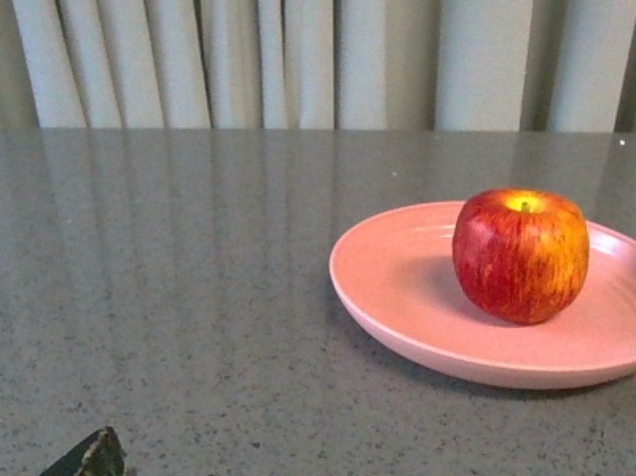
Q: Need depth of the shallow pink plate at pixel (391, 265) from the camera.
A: Roughly 398 mm.
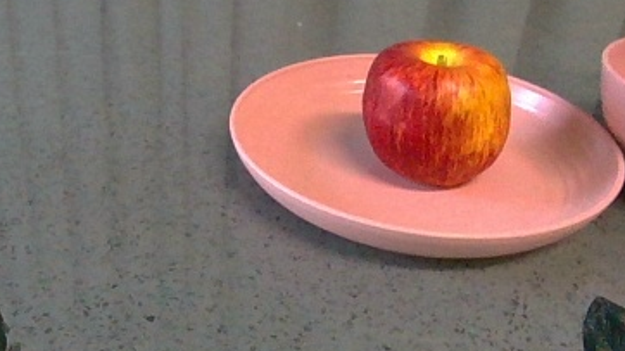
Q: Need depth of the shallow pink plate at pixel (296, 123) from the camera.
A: Roughly 396 mm.
